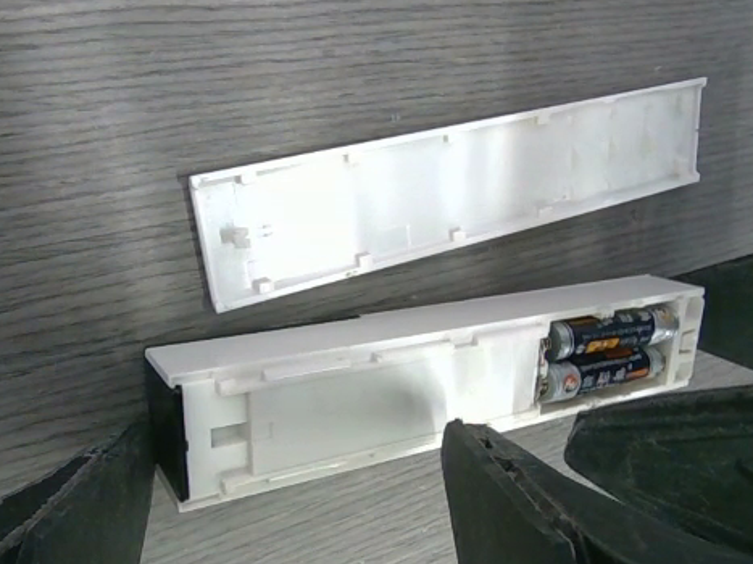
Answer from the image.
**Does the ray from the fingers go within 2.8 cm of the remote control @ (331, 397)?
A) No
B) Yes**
B) Yes

